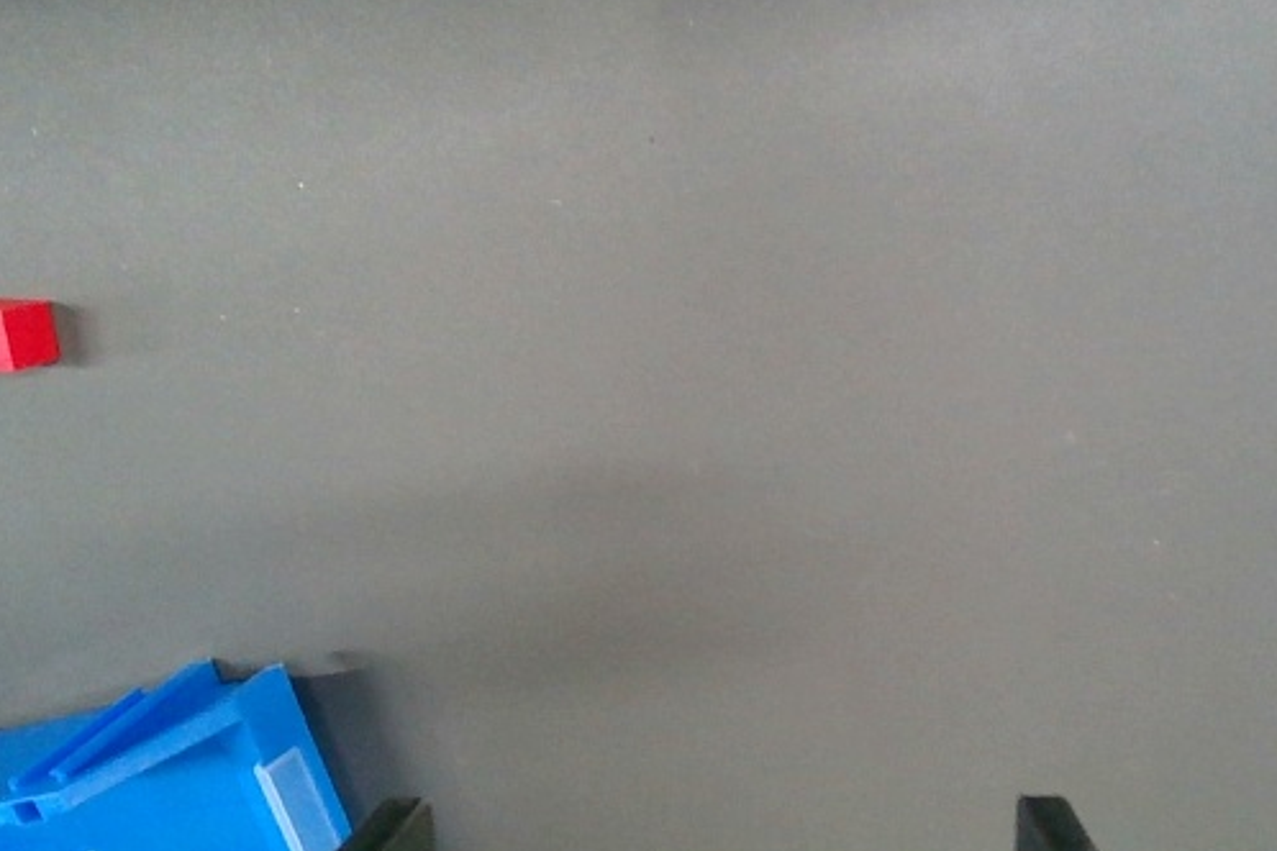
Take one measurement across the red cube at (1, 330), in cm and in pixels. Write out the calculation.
Real size ≈ 3.9 cm
Edges: (1, 301), (1, 370)
Apparent size = 370 − 301 = 69 px
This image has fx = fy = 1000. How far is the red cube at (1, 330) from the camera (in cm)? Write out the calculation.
Depth = focal length × real size ÷ apparent size = 1000 × 3.9 ÷ 69 = 56.5 cm
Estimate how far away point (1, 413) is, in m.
0.595
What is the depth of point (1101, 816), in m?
0.651
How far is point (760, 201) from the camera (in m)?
0.543
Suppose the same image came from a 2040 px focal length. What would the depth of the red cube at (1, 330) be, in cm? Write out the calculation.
Depth = focal length × real size ÷ apparent size = 2040 × 3.9 ÷ 69 = 115.3 cm
